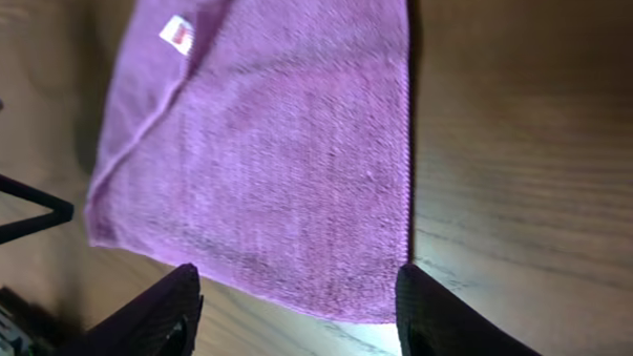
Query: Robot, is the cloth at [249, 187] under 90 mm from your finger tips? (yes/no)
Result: No
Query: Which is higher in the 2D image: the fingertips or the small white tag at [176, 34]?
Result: The small white tag at [176, 34]
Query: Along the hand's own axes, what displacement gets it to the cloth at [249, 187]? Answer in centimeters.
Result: Left by 3.1 cm, down by 3.9 cm, forward by 13.4 cm
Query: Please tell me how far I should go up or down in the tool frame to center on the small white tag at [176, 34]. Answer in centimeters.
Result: Up by 5.5 cm
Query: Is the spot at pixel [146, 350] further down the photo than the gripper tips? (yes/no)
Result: Yes
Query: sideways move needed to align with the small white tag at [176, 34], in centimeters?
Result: Left by 8.8 cm
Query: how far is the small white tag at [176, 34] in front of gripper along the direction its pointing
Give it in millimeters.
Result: 197 mm
